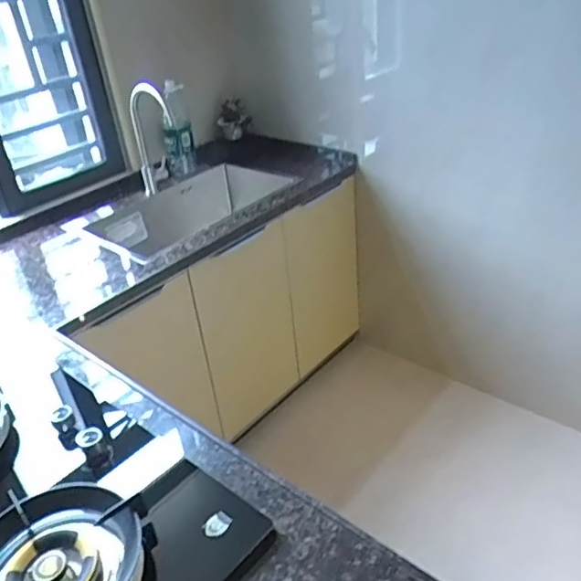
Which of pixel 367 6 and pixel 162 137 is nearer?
pixel 162 137

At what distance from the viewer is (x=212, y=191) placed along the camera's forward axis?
1.861 m

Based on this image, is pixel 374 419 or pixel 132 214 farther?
pixel 374 419

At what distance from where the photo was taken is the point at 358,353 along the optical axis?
81.82 inches

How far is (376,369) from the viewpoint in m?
2.038

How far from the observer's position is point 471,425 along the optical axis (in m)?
1.895

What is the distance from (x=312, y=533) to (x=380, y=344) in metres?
1.347

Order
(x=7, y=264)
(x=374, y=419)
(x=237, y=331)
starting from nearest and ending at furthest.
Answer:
(x=7, y=264)
(x=237, y=331)
(x=374, y=419)

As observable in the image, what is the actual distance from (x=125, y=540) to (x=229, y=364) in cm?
110.7

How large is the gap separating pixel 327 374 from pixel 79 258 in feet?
3.008

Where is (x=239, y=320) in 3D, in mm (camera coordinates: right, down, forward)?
(-160, 94, 1796)

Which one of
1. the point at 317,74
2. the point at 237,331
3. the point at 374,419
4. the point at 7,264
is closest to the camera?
the point at 7,264

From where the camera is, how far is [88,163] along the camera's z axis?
186.6cm

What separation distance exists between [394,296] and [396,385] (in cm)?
39.6

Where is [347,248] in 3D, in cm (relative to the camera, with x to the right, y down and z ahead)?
(18.2, -13.5, 180.6)

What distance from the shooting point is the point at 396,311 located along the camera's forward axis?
186.7cm

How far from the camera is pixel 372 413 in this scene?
2.007m

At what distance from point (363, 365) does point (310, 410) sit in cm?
24.7

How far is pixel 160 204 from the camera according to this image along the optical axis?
181.5 cm

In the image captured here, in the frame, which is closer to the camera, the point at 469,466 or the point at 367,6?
the point at 469,466

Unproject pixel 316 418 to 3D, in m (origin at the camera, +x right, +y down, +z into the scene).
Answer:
(0.092, 0.455, 2.014)

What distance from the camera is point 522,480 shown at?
5.870ft

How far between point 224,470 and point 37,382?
3.715 feet
